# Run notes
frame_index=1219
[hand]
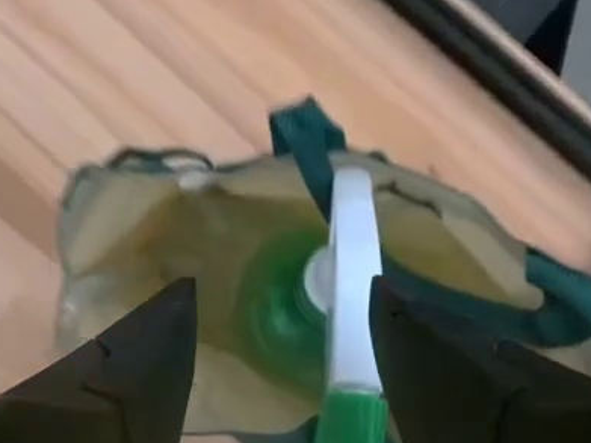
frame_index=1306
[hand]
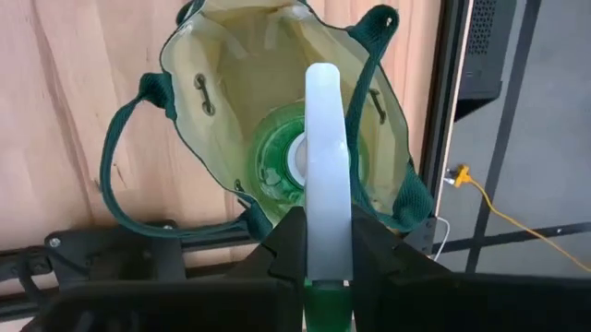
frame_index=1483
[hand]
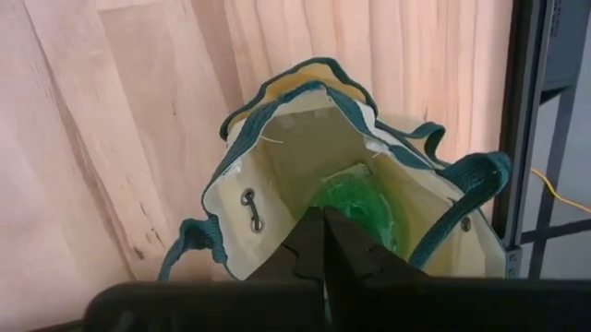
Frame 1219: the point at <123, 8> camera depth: 31 cm
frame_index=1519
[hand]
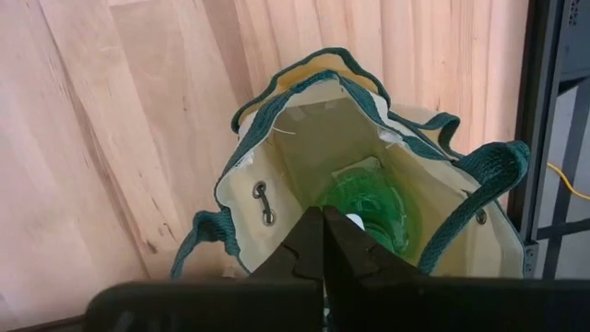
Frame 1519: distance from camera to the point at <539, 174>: 30 cm
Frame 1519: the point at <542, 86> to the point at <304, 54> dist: 22 cm
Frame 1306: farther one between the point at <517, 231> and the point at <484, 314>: the point at <517, 231>
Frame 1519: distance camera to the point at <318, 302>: 4 cm
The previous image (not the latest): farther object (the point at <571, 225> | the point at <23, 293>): the point at <571, 225>
